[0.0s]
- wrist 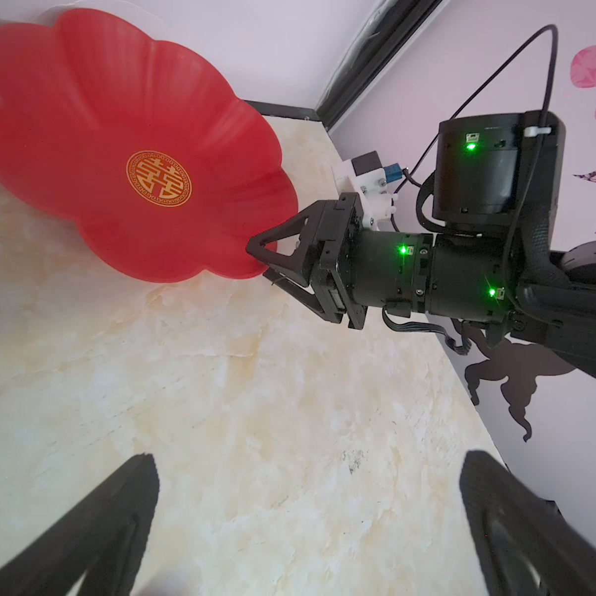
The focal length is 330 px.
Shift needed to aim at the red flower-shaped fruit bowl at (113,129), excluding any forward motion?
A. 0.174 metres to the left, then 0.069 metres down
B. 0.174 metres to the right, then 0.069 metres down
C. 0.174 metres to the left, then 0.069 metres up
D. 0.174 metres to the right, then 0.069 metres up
C

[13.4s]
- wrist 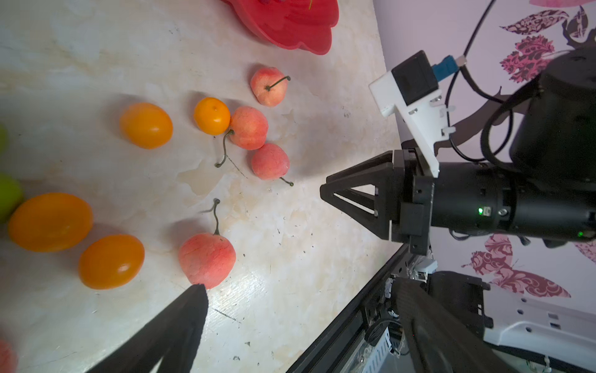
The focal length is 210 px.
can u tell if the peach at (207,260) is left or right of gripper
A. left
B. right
A

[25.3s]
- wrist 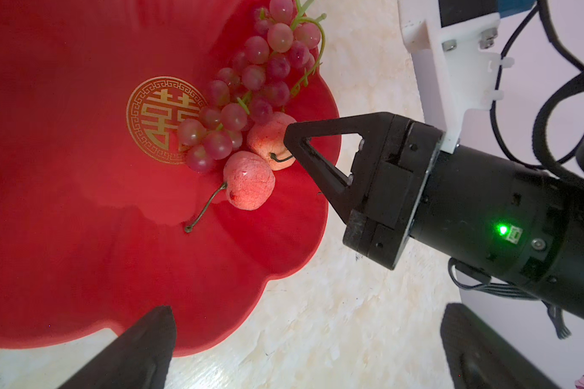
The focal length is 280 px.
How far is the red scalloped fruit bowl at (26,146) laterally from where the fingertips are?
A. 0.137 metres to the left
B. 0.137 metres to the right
A

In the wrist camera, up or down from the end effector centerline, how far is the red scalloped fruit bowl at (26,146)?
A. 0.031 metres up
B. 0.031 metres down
A

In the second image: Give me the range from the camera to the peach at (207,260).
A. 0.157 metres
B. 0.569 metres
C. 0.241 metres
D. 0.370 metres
A

